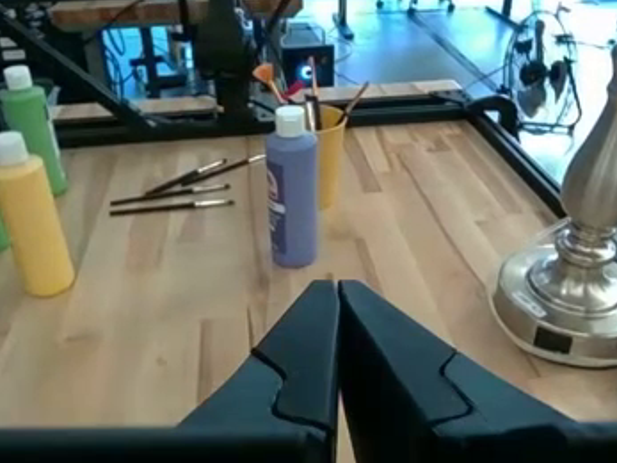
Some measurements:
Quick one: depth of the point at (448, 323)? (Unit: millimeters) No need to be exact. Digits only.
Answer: 528
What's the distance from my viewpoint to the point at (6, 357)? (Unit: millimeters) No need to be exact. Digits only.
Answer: 498
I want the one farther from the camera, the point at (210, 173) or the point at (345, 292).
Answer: point at (210, 173)
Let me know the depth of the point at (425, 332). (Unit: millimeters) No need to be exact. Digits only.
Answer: 83
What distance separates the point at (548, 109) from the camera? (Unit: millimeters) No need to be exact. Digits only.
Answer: 2716
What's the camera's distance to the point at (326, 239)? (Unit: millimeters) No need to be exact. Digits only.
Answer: 641
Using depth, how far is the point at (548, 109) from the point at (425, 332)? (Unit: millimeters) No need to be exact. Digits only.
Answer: 2914
